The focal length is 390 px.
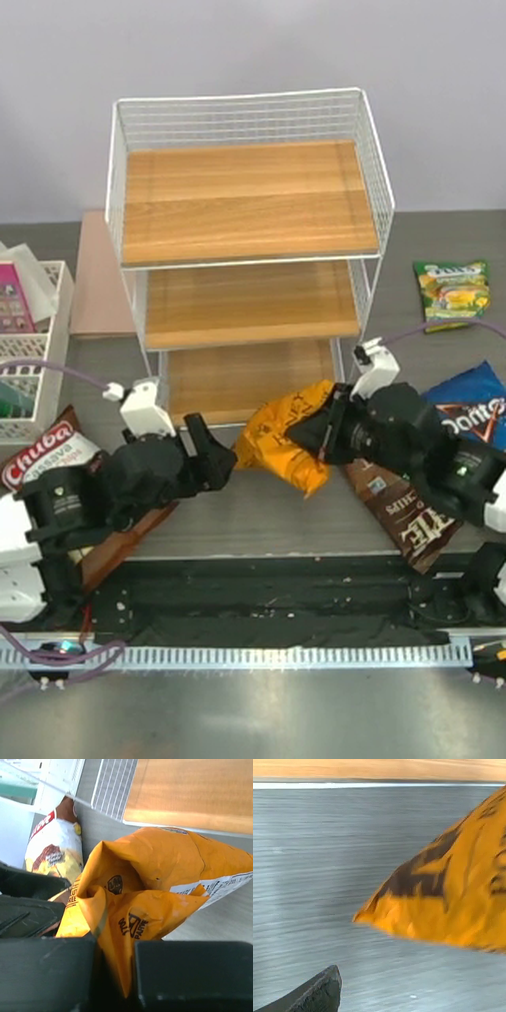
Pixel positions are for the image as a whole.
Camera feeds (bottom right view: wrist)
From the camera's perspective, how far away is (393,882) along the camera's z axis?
8.51 inches

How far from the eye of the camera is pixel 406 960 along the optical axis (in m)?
0.299

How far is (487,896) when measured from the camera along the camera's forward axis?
16.5 cm

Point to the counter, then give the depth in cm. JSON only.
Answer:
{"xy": [273, 911], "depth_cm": 26.8}

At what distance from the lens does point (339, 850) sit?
290 millimetres

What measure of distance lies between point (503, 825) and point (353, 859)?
14.2cm

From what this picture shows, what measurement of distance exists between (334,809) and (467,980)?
0.170 metres

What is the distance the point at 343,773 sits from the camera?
0.935ft

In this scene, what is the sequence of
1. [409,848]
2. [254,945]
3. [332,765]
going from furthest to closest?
1. [409,848]
2. [332,765]
3. [254,945]

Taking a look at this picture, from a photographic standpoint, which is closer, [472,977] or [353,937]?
[353,937]

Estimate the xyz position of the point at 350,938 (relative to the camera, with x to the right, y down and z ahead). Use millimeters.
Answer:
(-20, 38, 284)

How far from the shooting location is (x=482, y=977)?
1.063 ft

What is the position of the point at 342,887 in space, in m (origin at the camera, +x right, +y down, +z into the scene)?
(-0.025, 0.002, 0.287)

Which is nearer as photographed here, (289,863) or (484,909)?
(484,909)

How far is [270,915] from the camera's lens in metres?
0.266

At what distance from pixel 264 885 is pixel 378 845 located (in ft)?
0.281

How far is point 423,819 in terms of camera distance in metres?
0.320

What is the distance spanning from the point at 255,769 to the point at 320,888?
82 millimetres
